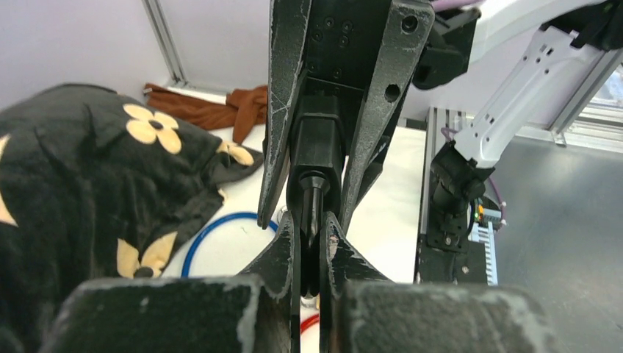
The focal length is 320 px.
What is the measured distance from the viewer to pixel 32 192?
0.398 metres

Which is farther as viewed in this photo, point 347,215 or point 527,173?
point 527,173

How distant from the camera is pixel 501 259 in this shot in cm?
53.9

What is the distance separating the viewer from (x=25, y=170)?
15.95 inches

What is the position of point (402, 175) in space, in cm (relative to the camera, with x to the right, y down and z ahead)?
(17.9, -0.5, 66.5)

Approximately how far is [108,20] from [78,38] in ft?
0.279

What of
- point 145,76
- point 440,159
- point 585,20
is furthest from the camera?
point 145,76

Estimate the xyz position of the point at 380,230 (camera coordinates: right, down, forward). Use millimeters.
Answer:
(116, 96, 578)

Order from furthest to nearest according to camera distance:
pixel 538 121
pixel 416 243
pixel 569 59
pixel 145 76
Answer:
1. pixel 145 76
2. pixel 538 121
3. pixel 416 243
4. pixel 569 59

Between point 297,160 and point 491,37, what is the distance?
259 mm

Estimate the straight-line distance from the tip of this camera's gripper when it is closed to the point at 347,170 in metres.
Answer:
0.029

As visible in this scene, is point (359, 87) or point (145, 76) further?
point (145, 76)

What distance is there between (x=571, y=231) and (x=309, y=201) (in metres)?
0.653

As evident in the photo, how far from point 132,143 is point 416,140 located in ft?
1.874

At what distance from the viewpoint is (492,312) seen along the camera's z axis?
1.30 inches

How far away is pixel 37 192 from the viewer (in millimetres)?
400

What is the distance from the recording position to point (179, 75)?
93.0 cm

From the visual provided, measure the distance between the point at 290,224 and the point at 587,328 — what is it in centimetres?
57.6

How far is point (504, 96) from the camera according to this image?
43.6 cm

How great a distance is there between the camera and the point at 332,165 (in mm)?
137

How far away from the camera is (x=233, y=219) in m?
0.593

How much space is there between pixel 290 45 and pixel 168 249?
48.2cm

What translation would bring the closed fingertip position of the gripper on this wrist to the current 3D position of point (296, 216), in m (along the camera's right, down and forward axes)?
(-0.006, -0.002, -0.017)

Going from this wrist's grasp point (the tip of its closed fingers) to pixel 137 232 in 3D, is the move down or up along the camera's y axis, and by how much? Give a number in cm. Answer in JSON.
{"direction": "down", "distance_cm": 6.6}

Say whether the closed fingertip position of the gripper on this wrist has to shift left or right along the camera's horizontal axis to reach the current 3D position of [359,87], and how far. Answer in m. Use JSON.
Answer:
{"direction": "right", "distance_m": 0.027}

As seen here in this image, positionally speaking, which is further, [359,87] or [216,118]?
[216,118]

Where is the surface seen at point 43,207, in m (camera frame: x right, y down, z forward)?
(-0.344, 0.038, 0.396)
